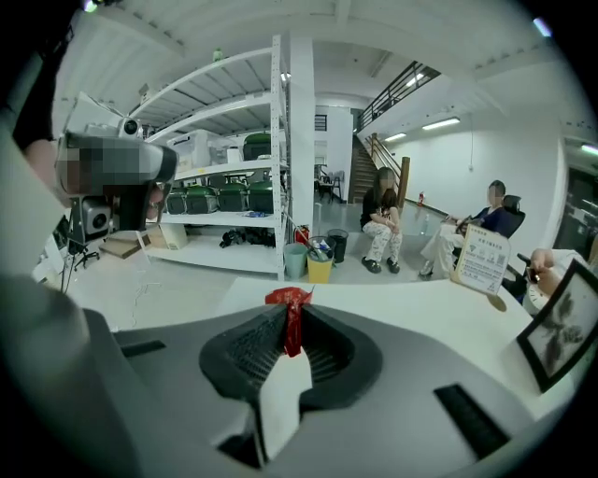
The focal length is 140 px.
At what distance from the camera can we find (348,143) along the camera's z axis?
2810mm

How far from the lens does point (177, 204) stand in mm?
1154

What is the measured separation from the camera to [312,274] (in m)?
1.274

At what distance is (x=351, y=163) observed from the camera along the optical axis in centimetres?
293.2

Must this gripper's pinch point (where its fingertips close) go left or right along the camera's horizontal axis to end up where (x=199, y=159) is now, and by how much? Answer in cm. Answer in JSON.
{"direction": "left", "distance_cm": 77.1}

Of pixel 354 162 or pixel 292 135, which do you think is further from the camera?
pixel 354 162

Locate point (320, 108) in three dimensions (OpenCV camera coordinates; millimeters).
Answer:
(1126, -6010, 5353)

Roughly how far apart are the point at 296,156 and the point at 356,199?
266.9 cm

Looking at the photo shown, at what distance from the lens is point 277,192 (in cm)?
92.9

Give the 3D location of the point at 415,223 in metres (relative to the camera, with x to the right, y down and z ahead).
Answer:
(2.095, -0.187, 2.065)

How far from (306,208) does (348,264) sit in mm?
831

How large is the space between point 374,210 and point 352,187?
1.990 metres

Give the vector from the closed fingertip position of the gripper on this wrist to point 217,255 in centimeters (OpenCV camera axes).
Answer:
(-86.7, 17.9, 129.5)

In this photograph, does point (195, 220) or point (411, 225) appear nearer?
point (195, 220)

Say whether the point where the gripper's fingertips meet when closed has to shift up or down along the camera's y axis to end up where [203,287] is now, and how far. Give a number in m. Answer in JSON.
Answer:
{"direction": "down", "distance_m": 0.474}

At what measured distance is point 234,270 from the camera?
56.44 inches

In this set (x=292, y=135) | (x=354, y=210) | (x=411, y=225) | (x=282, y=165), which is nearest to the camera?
(x=282, y=165)

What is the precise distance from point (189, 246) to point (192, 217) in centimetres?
72.6

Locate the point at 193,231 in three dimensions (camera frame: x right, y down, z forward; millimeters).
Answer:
(-1574, -46, 1855)

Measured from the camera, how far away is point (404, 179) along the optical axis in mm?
2820

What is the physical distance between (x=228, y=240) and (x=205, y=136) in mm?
1065

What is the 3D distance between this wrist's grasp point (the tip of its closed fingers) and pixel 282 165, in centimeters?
109.9

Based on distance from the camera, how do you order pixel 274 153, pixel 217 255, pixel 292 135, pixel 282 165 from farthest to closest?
pixel 217 255 > pixel 292 135 > pixel 282 165 > pixel 274 153

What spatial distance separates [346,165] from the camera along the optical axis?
3047 mm

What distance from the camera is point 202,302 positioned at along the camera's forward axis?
103.0 cm

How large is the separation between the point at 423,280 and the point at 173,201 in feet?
9.268

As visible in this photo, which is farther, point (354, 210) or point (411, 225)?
point (354, 210)
